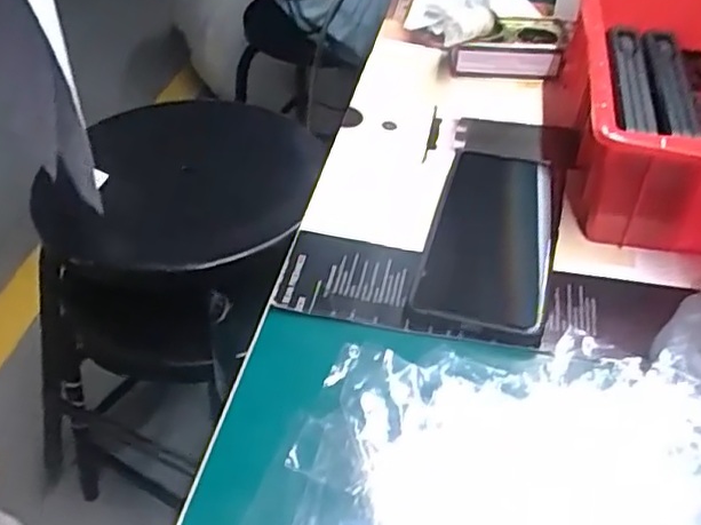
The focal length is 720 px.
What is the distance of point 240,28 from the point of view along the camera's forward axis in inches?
53.18

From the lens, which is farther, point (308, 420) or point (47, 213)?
point (47, 213)

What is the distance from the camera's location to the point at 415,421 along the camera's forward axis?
1.128 feet

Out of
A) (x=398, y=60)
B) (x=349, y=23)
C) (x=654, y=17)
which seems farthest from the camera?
(x=349, y=23)

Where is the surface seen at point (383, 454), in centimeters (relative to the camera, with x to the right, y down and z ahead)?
(1.5, 8.9, 33.4)

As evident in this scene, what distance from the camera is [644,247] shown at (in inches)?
16.93

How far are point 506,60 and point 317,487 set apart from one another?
0.37m

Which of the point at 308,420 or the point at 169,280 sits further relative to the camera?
the point at 169,280

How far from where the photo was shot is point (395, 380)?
0.37 metres

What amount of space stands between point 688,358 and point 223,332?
45.4 cm

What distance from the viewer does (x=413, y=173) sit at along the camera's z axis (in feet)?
1.80

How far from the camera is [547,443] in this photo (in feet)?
1.12

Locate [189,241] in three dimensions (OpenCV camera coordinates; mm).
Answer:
(-151, -19, 683)

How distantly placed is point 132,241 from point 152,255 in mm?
33

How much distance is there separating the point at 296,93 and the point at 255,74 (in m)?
0.13

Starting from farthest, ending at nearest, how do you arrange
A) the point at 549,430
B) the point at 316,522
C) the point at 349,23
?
1. the point at 349,23
2. the point at 549,430
3. the point at 316,522

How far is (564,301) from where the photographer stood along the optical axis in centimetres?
40.3

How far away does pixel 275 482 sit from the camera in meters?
0.33

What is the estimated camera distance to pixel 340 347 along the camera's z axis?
0.38 meters

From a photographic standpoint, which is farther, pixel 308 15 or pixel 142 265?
pixel 308 15

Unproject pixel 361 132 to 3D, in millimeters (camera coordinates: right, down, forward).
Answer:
(8, -95, 532)

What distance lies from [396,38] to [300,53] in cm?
56.0

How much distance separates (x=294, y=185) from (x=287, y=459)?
1.240 feet
